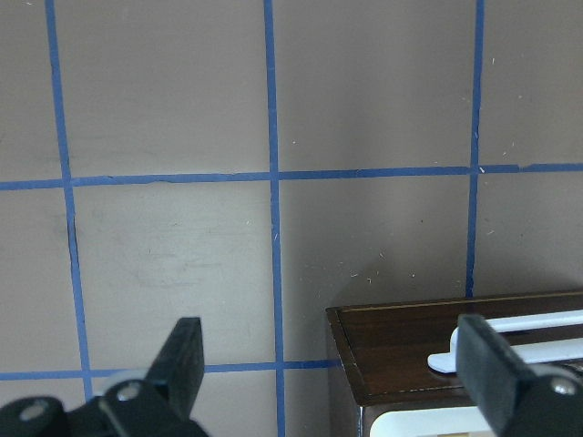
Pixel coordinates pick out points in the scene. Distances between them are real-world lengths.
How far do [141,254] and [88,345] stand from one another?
0.434ft

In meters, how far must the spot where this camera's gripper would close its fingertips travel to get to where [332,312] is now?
0.356

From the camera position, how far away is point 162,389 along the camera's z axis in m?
0.108

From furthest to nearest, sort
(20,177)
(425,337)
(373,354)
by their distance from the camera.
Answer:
(20,177), (425,337), (373,354)

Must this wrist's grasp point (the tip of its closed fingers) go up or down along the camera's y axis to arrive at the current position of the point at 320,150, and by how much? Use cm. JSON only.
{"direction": "up", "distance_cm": 11.7}

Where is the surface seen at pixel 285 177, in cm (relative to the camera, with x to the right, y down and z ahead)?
(-1.6, -4.6, 50.2)

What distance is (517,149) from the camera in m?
0.510

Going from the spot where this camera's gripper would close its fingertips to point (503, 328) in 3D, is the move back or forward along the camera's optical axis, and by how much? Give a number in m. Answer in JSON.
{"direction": "forward", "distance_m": 0.196}

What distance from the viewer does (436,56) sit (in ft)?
1.610

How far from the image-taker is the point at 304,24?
47.9 cm

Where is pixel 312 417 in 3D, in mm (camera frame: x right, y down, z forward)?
(18, 256, 543)

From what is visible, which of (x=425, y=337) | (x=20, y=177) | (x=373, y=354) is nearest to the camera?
(x=373, y=354)

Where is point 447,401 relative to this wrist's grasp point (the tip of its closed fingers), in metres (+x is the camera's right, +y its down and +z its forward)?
(0.102, 0.102, 0.166)

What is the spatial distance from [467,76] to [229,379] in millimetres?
465

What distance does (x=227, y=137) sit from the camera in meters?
0.492

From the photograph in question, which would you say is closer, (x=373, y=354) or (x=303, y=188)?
(x=373, y=354)

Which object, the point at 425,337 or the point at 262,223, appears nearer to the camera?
the point at 425,337

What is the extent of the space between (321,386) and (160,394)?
46.9 cm

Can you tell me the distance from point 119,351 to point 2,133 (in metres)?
0.288

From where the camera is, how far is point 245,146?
49.4cm

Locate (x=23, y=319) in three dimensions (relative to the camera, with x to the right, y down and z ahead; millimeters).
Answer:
(-331, 122, 509)

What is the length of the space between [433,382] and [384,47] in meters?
0.358

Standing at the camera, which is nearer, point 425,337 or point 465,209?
point 425,337

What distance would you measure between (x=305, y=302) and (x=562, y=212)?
33.6 cm

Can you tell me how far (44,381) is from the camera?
0.520 meters

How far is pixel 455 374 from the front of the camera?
383 mm

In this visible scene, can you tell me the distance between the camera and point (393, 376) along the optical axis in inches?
15.06
